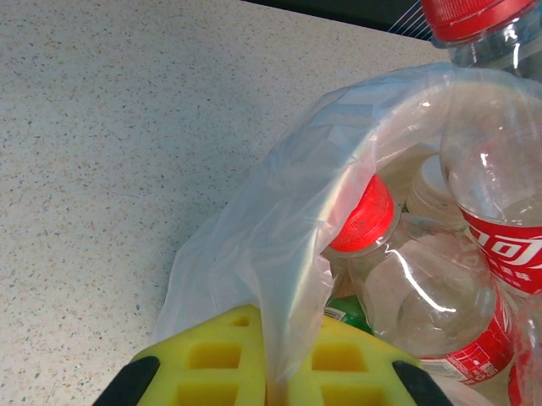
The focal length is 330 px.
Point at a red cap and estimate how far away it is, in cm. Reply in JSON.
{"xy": [367, 223], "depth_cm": 10.8}
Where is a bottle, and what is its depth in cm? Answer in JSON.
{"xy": [428, 292], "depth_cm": 12.3}
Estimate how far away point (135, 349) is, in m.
0.32
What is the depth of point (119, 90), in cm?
37.5
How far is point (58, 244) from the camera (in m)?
0.32
